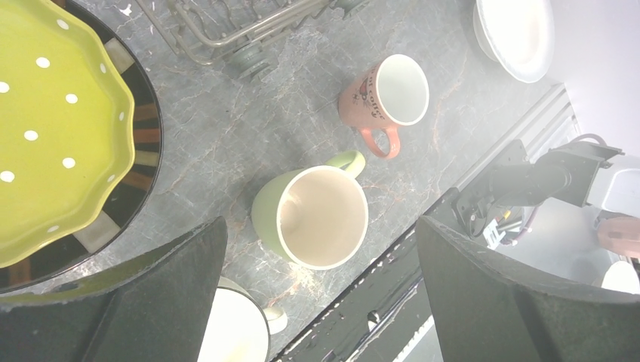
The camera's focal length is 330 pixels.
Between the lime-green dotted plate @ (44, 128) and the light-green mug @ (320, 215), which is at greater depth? I think the light-green mug.
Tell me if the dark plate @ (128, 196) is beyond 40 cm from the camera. No
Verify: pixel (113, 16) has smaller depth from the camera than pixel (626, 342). No
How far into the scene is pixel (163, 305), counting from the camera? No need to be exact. Roughly 9 cm.
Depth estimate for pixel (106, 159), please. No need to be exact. Around 25 cm.
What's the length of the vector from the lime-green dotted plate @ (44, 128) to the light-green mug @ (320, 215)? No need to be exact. Straight line: 23 cm.
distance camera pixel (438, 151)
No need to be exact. 46 cm from the camera.
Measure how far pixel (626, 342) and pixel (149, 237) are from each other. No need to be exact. They're about 31 cm apart.
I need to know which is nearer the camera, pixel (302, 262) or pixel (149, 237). Pixel (302, 262).
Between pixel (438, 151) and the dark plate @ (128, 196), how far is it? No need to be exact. 38 cm or so.
